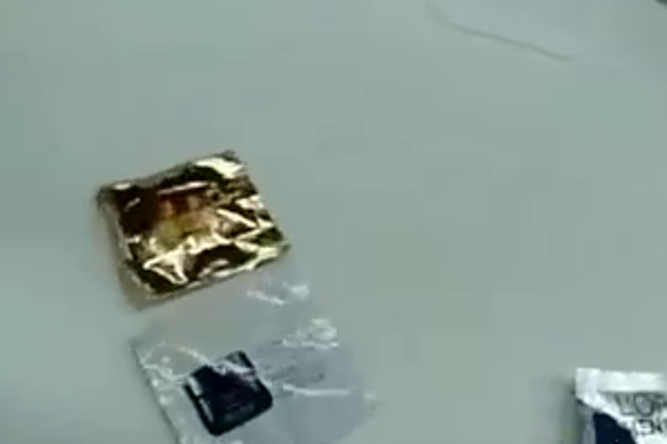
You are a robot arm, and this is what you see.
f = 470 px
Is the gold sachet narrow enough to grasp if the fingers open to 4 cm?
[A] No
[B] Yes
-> A
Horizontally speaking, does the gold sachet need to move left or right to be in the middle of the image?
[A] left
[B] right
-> B
